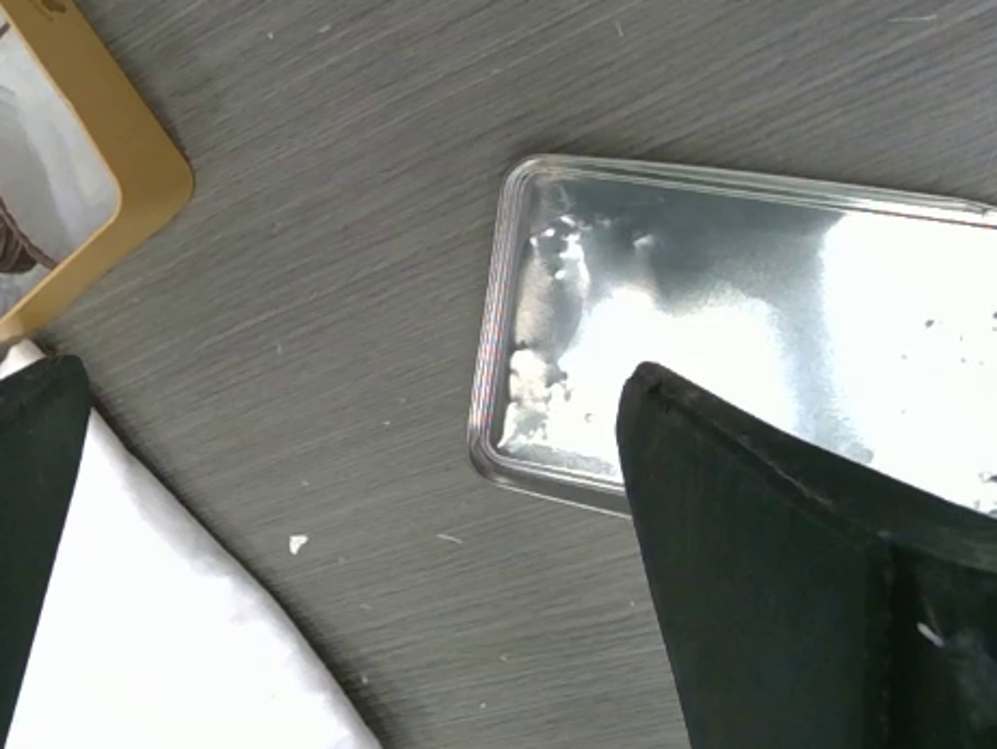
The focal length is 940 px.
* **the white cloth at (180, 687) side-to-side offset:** 2.9 in to the left.
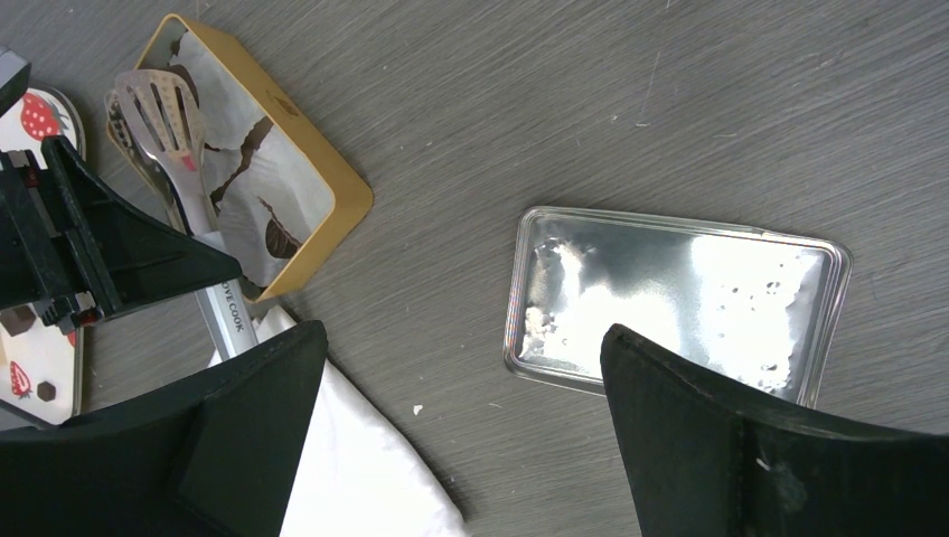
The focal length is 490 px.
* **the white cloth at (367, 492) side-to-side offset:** 3.1 in to the left.
